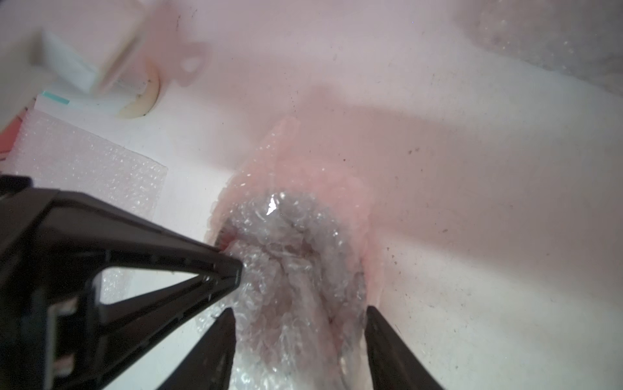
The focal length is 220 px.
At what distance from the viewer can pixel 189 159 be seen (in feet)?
0.846

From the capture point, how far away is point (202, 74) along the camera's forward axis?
26.6 centimetres

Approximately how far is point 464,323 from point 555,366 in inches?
2.04

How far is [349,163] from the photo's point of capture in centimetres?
19.6

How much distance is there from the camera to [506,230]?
156mm

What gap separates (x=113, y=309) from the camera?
0.105 metres

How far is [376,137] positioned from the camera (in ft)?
0.628

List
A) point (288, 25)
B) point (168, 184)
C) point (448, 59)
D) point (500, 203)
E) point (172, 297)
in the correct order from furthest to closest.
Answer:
point (168, 184) → point (288, 25) → point (448, 59) → point (500, 203) → point (172, 297)

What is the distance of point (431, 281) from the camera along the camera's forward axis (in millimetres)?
168

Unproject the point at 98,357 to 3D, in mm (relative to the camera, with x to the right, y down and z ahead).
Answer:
(-86, 63, 91)

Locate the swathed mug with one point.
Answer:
[296, 216]

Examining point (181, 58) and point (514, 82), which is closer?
point (514, 82)

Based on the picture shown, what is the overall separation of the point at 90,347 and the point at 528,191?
0.860 ft

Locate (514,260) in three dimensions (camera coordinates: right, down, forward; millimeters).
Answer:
(148, 43, 153)

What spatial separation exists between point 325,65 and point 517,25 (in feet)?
0.495

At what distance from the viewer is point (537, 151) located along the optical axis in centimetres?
15.5

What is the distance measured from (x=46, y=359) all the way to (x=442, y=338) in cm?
21.6

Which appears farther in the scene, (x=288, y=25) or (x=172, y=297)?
(x=288, y=25)
